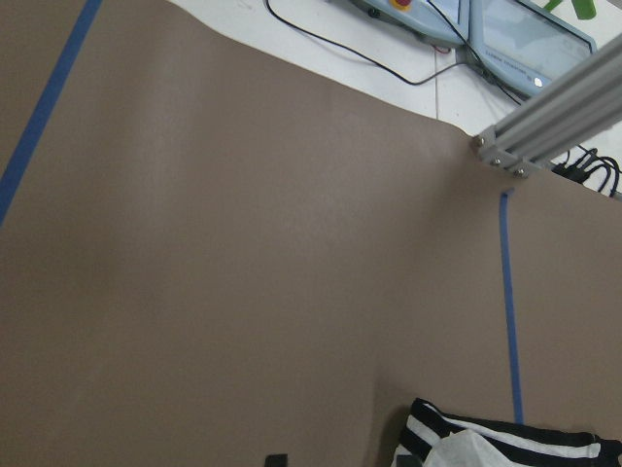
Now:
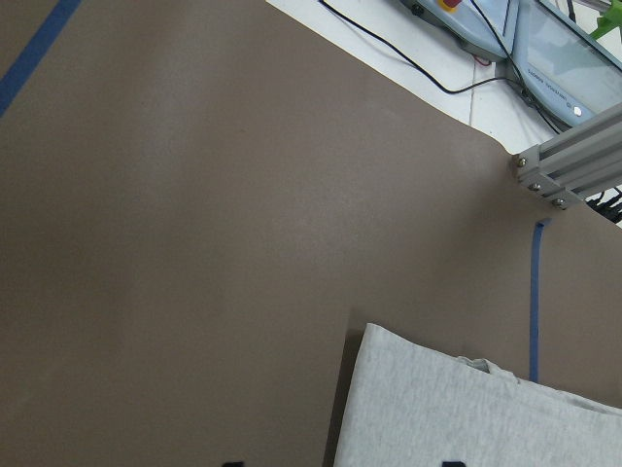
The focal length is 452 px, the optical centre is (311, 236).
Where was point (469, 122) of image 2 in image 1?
[435, 108]
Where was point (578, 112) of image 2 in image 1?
[539, 83]
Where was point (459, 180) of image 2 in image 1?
[424, 169]
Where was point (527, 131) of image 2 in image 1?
[492, 108]
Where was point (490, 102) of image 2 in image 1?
[453, 87]
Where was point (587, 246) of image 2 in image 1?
[553, 210]
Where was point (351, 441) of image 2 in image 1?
out of view
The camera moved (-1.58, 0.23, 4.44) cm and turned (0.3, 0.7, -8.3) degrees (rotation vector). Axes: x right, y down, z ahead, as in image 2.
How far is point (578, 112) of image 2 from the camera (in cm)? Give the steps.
In image 1: (539, 83)
Lens distortion: small
Corrected for the turn = (539, 83) rotated by (-0.3, -0.7, 8.3) degrees = (551, 120)
Shift in x = 551 − 578 = -27 px
Pixels from centre = 551 − 311 = 240 px
Depth = (focal length × move right − pixels from centre × move ahead) ÷ shift = (452 × (-1.58) − 240 × 4.44) ÷ (-27) = (-714.16 − 1065.6) ÷ (-27) = -1779.76 ÷ (-27) = 65.9 cm
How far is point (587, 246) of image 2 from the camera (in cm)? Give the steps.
In image 1: (553, 210)
Lens distortion: small
Corrected for the turn = (553, 210) rotated by (-0.3, -0.7, 8.3) degrees = (547, 247)
Shift in x = 547 − 587 = -40 px
Pixels from centre = 547 − 311 = 236 px
Depth = (focal length × move right − pixels from centre × move ahead) ÷ shift = (452 × (-1.58) − 236 × 4.44) ÷ (-40) = (-714.16 − 1047.84) ÷ (-40) = -1762 ÷ (-40) = 44.0 cm
